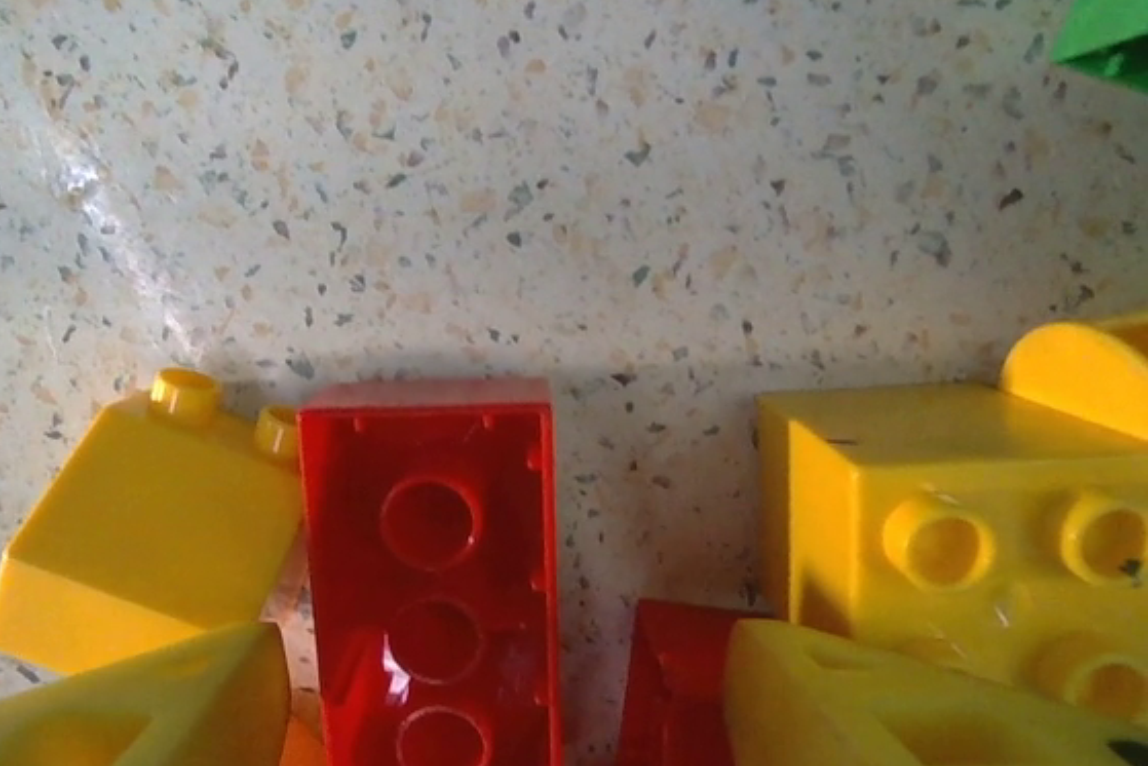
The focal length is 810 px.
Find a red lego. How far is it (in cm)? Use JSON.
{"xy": [430, 477], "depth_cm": 10.2}
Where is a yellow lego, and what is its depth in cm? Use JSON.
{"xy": [159, 539], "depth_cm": 10.1}
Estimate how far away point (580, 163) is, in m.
0.12
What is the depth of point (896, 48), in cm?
11.0
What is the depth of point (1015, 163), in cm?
11.2
